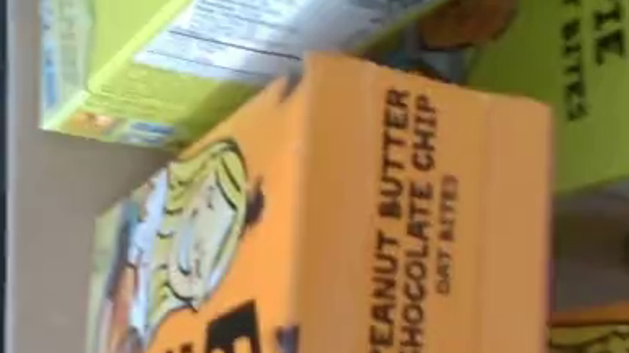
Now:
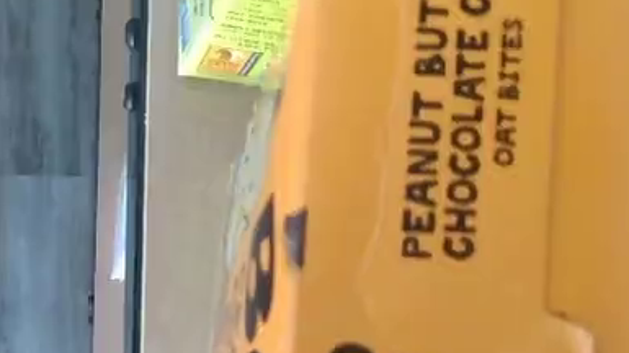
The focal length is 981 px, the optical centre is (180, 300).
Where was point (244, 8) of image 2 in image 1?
[118, 84]
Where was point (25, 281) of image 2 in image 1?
out of view
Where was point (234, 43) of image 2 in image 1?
[101, 109]
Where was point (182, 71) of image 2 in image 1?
[44, 125]
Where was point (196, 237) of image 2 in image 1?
[60, 285]
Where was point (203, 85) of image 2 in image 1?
[64, 140]
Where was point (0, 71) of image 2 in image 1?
out of view
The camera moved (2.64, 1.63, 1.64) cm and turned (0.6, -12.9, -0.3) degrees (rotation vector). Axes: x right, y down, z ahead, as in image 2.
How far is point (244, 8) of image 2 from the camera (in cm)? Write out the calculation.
In image 1: (118, 84)
Lens distortion: small
Corrected for the turn = (118, 84) rotated by (-0.6, 12.9, 0.3) degrees = (341, 93)
Shift in x = 341 - 244 = 97 px
Pixels from centre = 341 - 180 = 161 px
Depth = (focal length * move right - pixels from centre * move ahead) / shift = (981 * 2.64 - 161 * 1.64) / 97 = (2589.84 - 264.04) / 97 = 2325.8 / 97 = 24.0 cm
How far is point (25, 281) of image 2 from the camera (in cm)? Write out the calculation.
In image 1: out of view, so can't triangulate
Estimated depth ~ 99.8 cm
